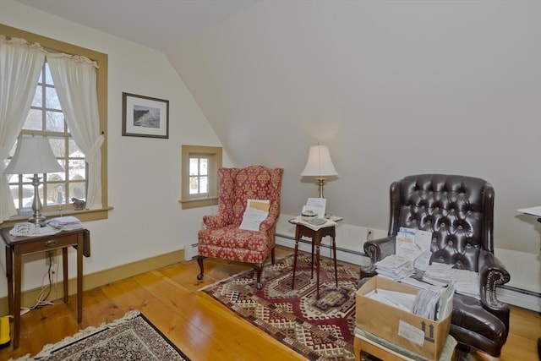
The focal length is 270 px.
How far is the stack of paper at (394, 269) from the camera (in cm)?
195.6
